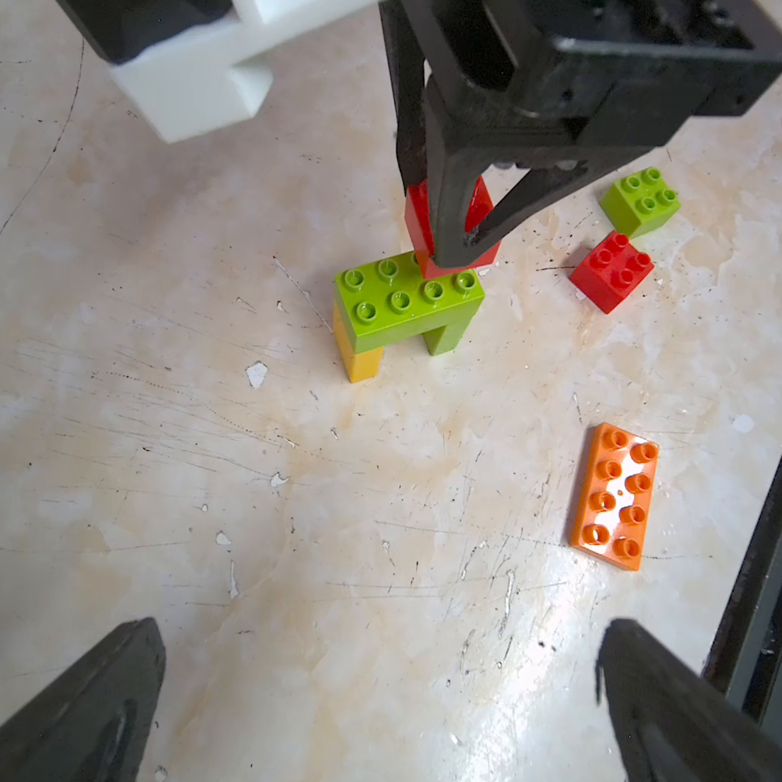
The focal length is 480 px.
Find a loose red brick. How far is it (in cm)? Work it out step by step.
Position in the image: (613, 269)
Opposite edges: (591, 251), (633, 291)
Apparent size = sqrt((633 - 591)^2 + (291 - 251)^2) = 58 px
True size: about 3.1 cm
Distance = focal length * true size / apparent size = 480 * 3.1 / 58 = 25.7 cm
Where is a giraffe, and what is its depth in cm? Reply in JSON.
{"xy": [403, 307], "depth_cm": 21.0}
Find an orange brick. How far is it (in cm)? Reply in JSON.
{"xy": [615, 505], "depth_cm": 23.5}
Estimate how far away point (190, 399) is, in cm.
25.0
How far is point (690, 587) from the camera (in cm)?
23.8
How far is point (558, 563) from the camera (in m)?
0.24
